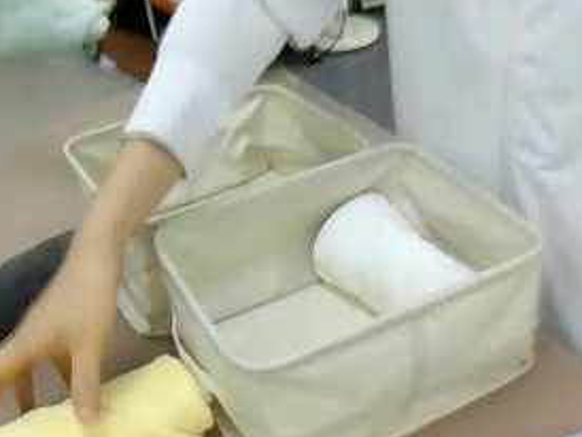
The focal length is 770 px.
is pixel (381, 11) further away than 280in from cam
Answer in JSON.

{"result": false}

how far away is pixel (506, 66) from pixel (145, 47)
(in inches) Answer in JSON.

{"result_in": 130.4}

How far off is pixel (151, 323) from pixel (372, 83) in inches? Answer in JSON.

{"result_in": 104.6}

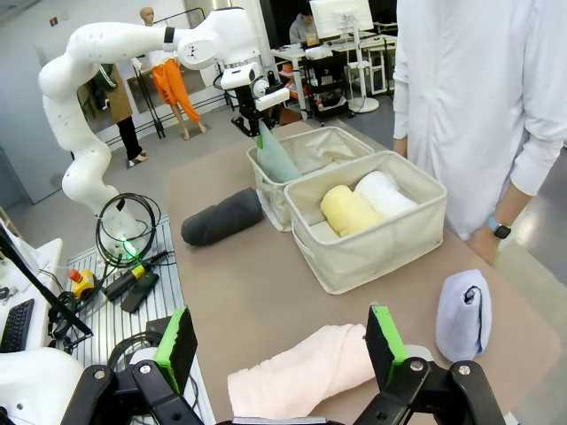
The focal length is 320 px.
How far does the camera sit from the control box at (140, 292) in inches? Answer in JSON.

{"result_in": 35.2}

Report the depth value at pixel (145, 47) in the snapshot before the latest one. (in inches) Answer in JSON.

{"result_in": 147.7}

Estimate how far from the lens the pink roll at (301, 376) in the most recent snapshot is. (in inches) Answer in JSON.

{"result_in": 16.5}

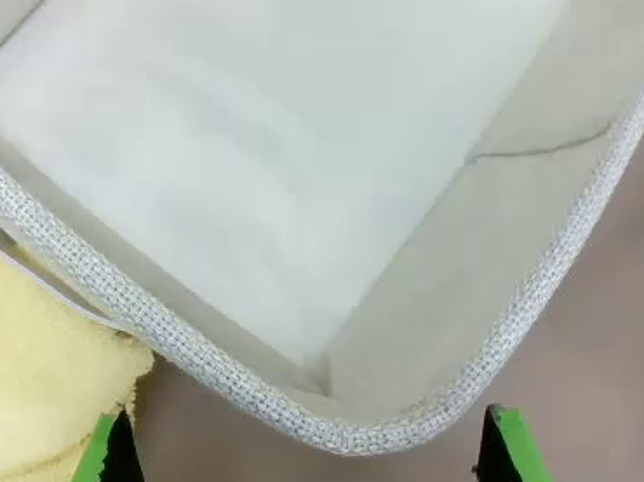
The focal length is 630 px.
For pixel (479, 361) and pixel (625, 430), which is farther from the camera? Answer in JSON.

{"result": "pixel (625, 430)"}

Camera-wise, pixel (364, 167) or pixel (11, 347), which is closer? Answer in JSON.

{"result": "pixel (11, 347)"}

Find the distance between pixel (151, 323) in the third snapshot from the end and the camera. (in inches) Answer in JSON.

{"result_in": 29.5}

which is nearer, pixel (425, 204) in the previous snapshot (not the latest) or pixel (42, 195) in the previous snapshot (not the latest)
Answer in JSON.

{"result": "pixel (425, 204) in the previous snapshot (not the latest)"}

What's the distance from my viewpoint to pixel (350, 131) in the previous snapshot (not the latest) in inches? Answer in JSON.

{"result_in": 120.4}

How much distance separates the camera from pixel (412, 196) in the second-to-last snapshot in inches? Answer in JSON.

{"result_in": 26.6}

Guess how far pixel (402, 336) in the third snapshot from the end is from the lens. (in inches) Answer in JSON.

{"result_in": 22.1}

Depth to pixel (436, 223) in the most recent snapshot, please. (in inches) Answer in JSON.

{"result_in": 10.0}

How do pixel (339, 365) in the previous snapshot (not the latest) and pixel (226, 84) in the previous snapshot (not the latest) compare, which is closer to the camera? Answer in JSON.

{"result": "pixel (339, 365) in the previous snapshot (not the latest)"}

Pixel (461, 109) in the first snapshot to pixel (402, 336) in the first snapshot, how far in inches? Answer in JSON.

{"result_in": 10.1}

